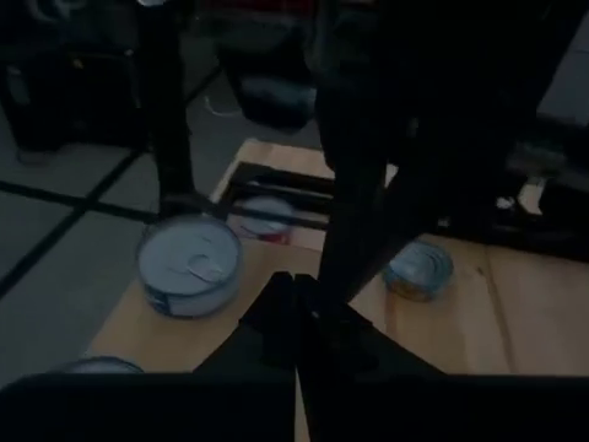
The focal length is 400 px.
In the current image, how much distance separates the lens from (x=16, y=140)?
2289mm

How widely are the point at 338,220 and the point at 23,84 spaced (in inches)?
105.47

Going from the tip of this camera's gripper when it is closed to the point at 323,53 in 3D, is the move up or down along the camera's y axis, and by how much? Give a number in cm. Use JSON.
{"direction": "up", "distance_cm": 8.4}

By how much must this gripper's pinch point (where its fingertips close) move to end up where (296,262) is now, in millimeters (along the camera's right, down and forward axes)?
(0, 17, 247)

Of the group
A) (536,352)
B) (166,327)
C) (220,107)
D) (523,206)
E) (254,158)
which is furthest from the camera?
(220,107)

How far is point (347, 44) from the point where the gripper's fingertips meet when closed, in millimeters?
95

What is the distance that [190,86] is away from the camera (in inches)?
123.89

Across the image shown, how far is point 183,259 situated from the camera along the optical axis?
0.30 m

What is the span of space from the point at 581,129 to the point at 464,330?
15.73 inches

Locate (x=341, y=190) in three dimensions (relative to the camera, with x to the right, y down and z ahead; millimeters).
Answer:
(17, -11, 148)

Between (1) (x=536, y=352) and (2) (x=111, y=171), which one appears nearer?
(1) (x=536, y=352)

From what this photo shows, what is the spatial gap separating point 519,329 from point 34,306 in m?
1.58

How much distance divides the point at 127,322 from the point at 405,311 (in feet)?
1.13

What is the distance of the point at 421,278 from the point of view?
0.52 metres

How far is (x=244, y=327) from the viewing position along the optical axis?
0.238 feet

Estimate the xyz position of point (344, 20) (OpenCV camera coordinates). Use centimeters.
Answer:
(1.8, -7.5, 15.1)

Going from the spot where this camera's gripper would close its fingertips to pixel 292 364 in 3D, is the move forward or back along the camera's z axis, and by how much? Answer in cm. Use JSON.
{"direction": "back", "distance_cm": 4.8}

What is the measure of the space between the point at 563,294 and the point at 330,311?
1.940 ft

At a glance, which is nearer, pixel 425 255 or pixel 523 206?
pixel 425 255

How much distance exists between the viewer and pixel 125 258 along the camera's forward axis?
1669 millimetres

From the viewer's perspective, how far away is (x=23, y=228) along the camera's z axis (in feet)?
5.72

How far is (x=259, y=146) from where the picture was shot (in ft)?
2.58

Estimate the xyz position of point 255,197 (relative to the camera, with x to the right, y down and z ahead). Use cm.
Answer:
(-6.3, -3.9, 64.0)

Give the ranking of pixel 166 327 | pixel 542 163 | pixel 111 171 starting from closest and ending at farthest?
1. pixel 542 163
2. pixel 166 327
3. pixel 111 171

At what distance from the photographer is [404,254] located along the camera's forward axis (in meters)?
0.54

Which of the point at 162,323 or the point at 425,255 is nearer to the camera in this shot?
the point at 162,323

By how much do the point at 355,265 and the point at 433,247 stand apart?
44.4 centimetres
